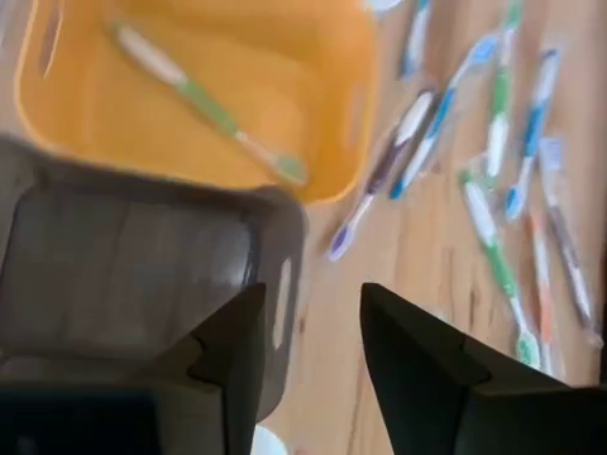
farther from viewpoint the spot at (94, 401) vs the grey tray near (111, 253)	grey tray near (111, 253)
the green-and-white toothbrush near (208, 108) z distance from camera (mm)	310
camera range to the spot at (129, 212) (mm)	288
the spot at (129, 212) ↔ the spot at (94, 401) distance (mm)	277
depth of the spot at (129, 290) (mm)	283
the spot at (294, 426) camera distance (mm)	311
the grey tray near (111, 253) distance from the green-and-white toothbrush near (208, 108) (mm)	129
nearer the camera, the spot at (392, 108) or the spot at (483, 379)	spot at (483, 379)
